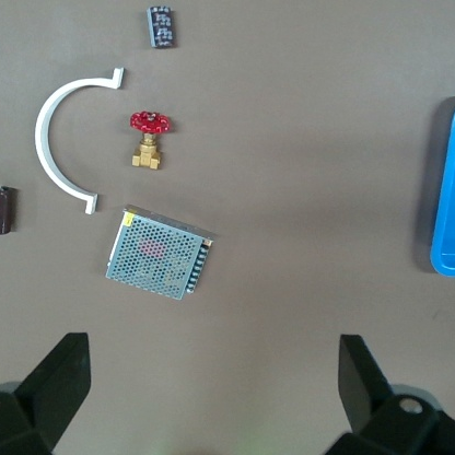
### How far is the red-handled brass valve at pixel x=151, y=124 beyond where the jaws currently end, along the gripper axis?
Roughly 38.5cm ahead of the tips.

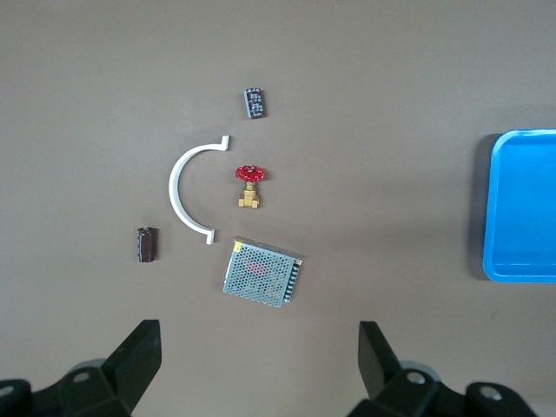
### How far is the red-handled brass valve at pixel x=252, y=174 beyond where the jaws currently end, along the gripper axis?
Roughly 42.0cm ahead of the tips.

